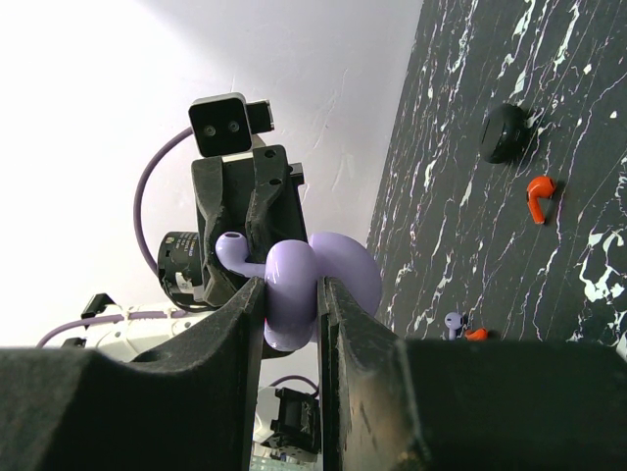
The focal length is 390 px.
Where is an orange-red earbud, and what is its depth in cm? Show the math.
Location: (541, 186)
Edge pixels: (532, 215), (545, 175)
Size in the image = √((545 - 532)² + (215 - 175)²) = 42 px
True size ≈ 2.8 cm
Distance = focal length · true size / size in the image = 390 · 2.8 / 42 = 26.0 cm
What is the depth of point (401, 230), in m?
0.58
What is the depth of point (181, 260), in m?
0.33
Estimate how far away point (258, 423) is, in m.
0.53
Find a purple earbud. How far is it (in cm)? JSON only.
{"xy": [454, 321], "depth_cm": 35.2}
